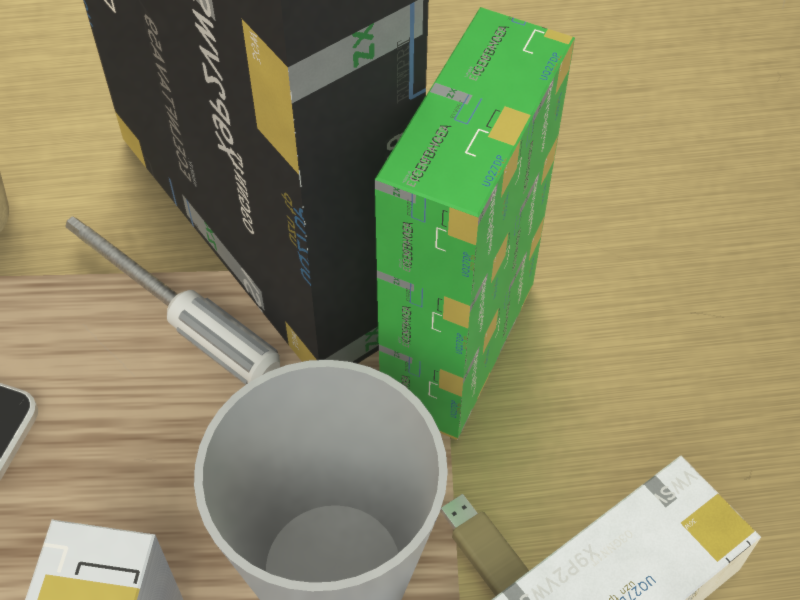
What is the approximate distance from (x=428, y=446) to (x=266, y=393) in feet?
0.21

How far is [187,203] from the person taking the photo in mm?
599

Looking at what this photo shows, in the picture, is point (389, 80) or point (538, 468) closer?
point (389, 80)

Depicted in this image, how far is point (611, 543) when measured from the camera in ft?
1.58

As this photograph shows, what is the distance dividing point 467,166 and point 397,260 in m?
0.05

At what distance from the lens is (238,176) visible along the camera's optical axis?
0.50 m

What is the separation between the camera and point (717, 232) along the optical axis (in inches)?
24.22

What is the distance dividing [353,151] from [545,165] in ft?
0.31

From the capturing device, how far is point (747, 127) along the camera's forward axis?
654 millimetres

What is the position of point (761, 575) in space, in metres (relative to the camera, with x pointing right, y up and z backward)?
(0.155, -0.118, -0.515)

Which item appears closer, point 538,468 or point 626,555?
point 626,555

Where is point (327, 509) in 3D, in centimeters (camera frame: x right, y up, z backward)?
(-3.2, -9.2, -52.5)

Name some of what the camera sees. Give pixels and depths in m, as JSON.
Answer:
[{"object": "screwdriver", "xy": [193, 315], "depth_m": 0.562}, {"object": "USB stick", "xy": [483, 545], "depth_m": 0.511}]

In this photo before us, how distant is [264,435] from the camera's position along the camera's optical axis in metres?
0.47

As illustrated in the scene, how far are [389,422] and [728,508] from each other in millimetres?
145

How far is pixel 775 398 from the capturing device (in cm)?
56.2

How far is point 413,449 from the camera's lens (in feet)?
1.51

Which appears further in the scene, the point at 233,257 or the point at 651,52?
the point at 651,52
